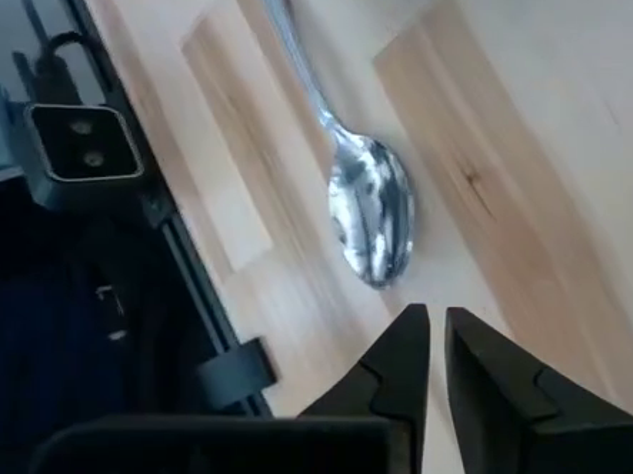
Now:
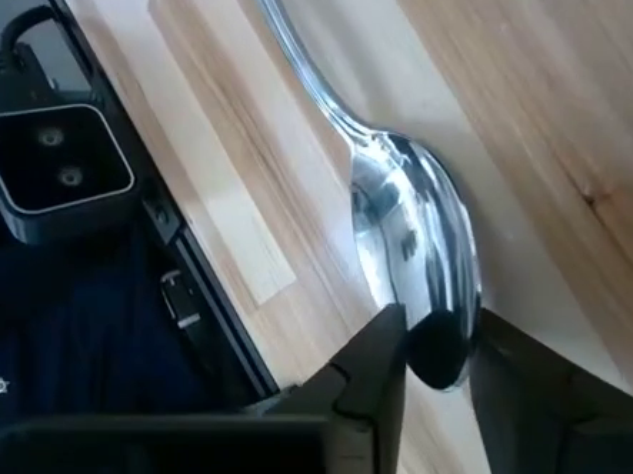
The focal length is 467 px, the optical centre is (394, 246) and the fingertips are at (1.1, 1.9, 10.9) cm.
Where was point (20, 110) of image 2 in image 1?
[60, 104]
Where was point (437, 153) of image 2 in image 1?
[396, 153]
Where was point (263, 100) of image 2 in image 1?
[269, 116]
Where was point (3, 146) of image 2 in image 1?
[46, 128]
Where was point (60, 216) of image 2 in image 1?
[79, 188]
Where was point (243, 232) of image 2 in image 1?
[233, 215]
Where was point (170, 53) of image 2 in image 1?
[192, 73]
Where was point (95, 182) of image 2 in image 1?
[110, 166]
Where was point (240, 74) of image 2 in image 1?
[252, 96]
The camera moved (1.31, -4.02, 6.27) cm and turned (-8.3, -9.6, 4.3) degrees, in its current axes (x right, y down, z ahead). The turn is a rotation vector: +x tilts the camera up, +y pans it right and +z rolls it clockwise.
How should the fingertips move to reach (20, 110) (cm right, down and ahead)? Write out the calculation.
Match in image 1: (60, 104)
Lens distortion: small
Corrected for the turn = (60, 104) rotated by (8.3, 9.6, -4.3) degrees = (143, 67)
Shift in x = 143 − 20 = 123 px
Pixels from centre = 143 − 394 = -251 px
Depth = (focal length × move right − pixels from centre × move ahead) ÷ shift = (467 × 1.31 − (-251) × 6.27) ÷ 123 = (611.77 − (-1573.77)) ÷ 123 = 2185.54 ÷ 123 = 17.8 cm
Right of the camera = (x − centre x) × depth ÷ focal length = (20 − 394) × 17.8 ÷ 467 = -14.3 cm
Down from the camera = (y − centre y) × depth ÷ focal length = (110 − 246) × 17.8 ÷ 467 = -5.2 cm
From the fingertips = (right, down, depth) − fingertips = (-14.3, -5.2, 17.8) − (1.1, 1.9, 10.9) = (-15.4, -7.1, 6.9) cm
Between the fingers? no
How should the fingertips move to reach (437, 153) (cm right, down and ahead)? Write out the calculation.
Match in image 1: (396, 153)
Lens distortion: small
Corrected for the turn = (396, 153) rotated by (8.3, 9.6, -4.3) degrees = (467, 75)
Shift in y = 75 − 153 = -78 px
Pixels from centre = 75 − 246 = -171 px
Depth = (focal length × move down − pixels from centre × move ahead) ÷ shift = (467 × (-4.02) − (-171) × 6.27) ÷ (-78) = (-1877.34 − (-1072.17)) ÷ (-78) = -805.17 ÷ (-78) = 10.3 cm
Right of the camera = (x − centre x) × depth ÷ focal length = (437 − 394) × 10.3 ÷ 467 = 0.9 cm
Down from the camera = (y − centre y) × depth ÷ focal length = (153 − 246) × 10.3 ÷ 467 = -2.1 cm
From the fingertips = (right, down, depth) − fingertips = (0.9, -2.1, 10.3) − (1.1, 1.9, 10.9) = (-0.2, -4.0, -0.6) cm
Between the fingers? no
